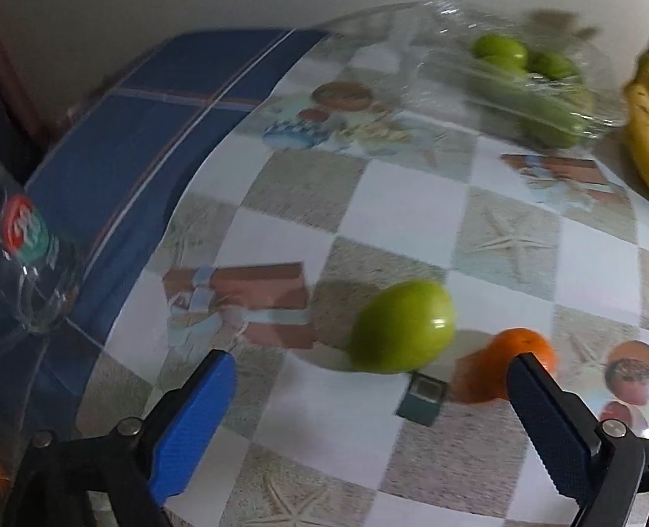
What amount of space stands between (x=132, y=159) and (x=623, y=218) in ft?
1.327

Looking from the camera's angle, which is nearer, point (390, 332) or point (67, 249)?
point (390, 332)

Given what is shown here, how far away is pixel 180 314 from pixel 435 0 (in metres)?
0.347

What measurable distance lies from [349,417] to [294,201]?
13.2 cm

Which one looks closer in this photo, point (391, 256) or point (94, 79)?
point (391, 256)

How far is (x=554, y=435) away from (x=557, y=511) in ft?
0.364

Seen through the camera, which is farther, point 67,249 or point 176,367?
point 67,249

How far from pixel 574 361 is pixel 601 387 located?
2.5 cm

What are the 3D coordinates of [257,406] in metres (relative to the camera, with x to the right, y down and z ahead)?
(-0.035, 0.073, 0.168)

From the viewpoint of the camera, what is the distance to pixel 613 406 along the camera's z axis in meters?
0.134

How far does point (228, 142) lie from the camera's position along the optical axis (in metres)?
0.252

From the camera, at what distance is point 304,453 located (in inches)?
6.07

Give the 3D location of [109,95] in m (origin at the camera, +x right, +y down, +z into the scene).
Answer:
(-0.283, -0.208, 0.350)

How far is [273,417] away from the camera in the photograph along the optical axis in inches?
6.47

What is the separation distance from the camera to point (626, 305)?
15.6cm

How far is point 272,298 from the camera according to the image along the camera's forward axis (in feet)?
0.637

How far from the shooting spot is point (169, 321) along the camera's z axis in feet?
0.642

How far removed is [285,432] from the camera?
160 mm

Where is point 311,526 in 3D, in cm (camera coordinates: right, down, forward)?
(-1.1, 12.7, 13.6)

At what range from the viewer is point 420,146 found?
0.231 metres

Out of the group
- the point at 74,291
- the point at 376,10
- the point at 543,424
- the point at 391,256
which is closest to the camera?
the point at 543,424

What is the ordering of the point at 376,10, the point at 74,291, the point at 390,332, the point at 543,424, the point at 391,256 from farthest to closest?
the point at 376,10 > the point at 74,291 > the point at 391,256 > the point at 390,332 > the point at 543,424

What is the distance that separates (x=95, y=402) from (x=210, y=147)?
0.677 ft
